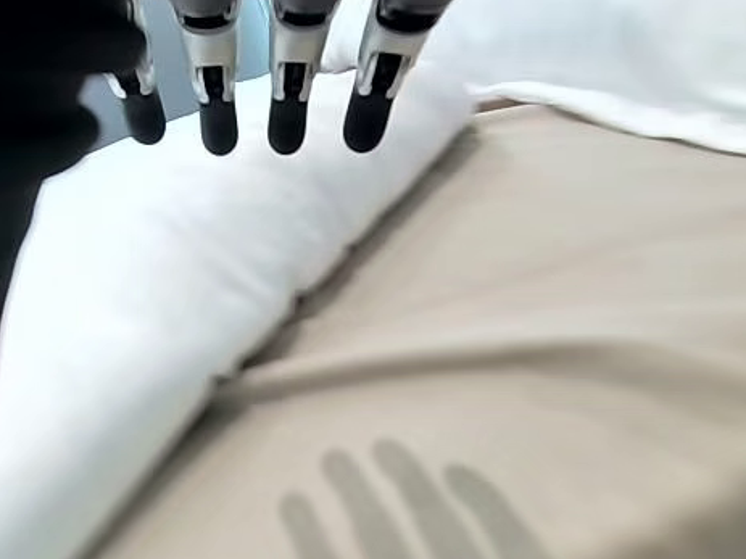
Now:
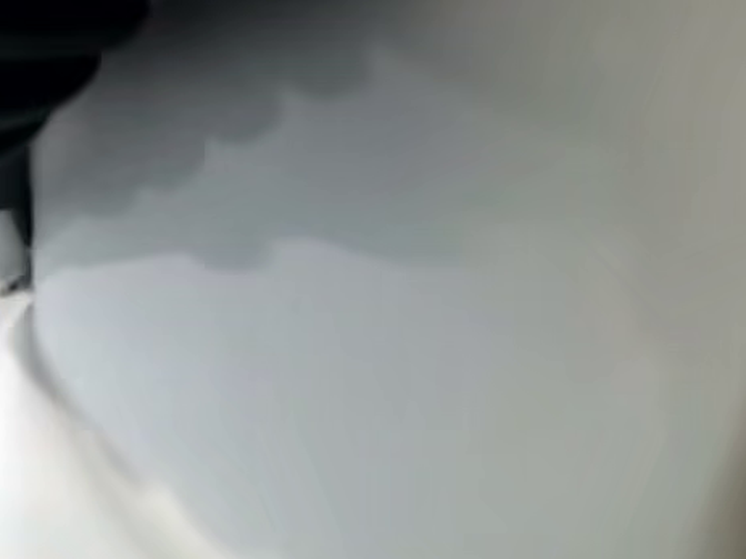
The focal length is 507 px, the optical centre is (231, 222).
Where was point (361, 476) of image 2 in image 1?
[324, 333]
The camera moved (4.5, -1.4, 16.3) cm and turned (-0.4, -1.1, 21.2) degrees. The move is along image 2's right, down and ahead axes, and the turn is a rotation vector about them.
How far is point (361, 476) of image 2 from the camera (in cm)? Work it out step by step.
Same point in image 1: (324, 333)
Lens distortion: small
Without the rotation = (324, 333) rotated by (0.4, 1.1, -21.2) degrees = (367, 287)
Shift in y = 287 - 476 = -189 px
Pixels from centre = 287 - 222 = 65 px
Depth = (focal length × move down - pixels from centre × move ahead) / shift = (507 × (-1.4) - 65 × 16.3) / (-189) = (-709.8 - 1059.5) / (-189) = -1769.3 / (-189) = 9.4 cm
